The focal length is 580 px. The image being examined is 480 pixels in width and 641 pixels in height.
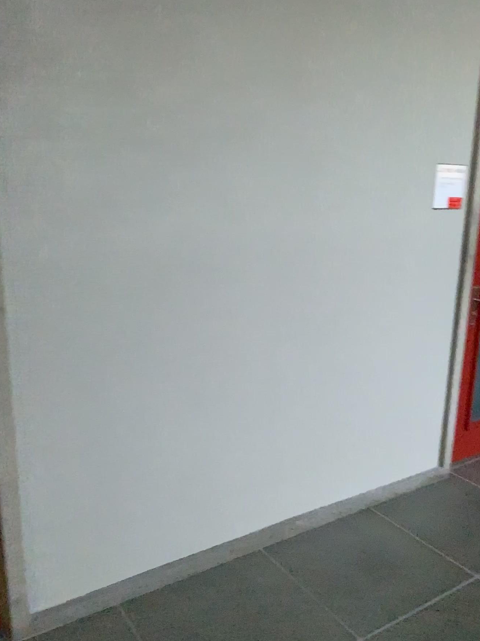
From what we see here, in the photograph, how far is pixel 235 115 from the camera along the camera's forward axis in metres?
2.16

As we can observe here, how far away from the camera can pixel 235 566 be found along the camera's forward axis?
2.48 meters

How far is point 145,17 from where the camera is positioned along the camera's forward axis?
1899mm

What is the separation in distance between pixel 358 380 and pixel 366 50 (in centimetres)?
148

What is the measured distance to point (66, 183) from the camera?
1.87m

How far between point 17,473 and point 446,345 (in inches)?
87.9

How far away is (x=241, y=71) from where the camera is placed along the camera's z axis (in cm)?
213

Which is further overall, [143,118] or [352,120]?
[352,120]

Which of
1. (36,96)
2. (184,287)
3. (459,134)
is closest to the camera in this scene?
(36,96)

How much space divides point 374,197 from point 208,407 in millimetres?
1208

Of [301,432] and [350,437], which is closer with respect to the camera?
[301,432]

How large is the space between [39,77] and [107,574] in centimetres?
179

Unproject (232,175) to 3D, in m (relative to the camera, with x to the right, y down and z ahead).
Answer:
(-0.03, -0.55, 2.21)

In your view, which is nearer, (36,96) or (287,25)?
(36,96)

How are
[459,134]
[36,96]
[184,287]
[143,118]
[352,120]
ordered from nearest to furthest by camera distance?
[36,96] → [143,118] → [184,287] → [352,120] → [459,134]

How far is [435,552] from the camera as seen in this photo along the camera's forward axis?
8.50ft

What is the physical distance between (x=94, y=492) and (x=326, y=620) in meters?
1.00

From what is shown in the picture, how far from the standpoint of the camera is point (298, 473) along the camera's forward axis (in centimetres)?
273

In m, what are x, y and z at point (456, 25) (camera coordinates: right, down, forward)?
(1.00, -1.36, 2.68)

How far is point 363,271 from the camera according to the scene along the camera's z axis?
268 cm

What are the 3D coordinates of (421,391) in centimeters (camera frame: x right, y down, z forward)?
(98, 38, 311)

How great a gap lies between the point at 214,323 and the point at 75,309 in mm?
565

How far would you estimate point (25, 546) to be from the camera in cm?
205
